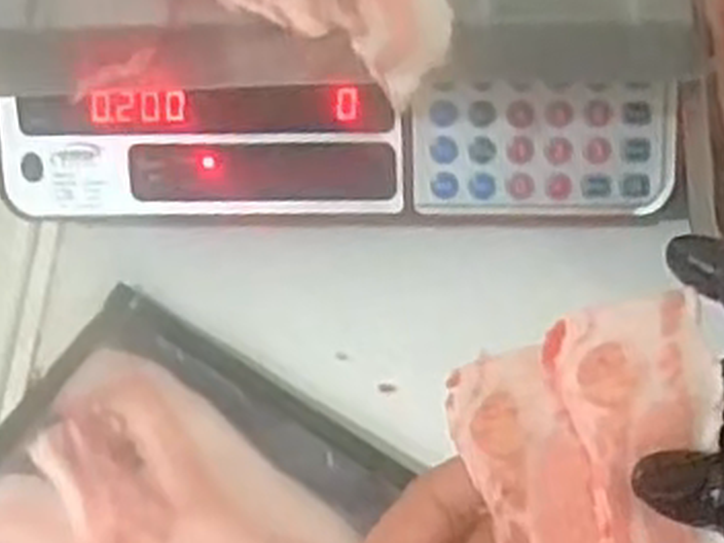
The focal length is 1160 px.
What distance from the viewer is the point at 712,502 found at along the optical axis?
34.3 cm

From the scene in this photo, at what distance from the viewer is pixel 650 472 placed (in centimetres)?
35.0

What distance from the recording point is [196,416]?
0.590m

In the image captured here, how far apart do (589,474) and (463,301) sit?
0.828 ft

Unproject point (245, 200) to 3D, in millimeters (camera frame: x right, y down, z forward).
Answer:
(-59, -36, 610)

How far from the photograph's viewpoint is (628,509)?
35.8 cm

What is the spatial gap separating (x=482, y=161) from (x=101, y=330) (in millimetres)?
215

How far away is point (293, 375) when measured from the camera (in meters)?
0.602

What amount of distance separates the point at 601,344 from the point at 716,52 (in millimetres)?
340

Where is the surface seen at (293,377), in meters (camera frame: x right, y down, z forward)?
(-0.034, 0.055, 0.602)

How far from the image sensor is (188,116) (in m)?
0.599

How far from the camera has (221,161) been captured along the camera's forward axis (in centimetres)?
60.4

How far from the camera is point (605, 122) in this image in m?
0.569

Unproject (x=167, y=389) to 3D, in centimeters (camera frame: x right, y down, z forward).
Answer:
(-9.7, 6.0, 59.8)

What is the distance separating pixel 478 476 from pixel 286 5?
0.918ft

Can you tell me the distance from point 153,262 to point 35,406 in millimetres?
95

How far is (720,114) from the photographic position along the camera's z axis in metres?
0.639

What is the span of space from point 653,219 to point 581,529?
0.843 ft
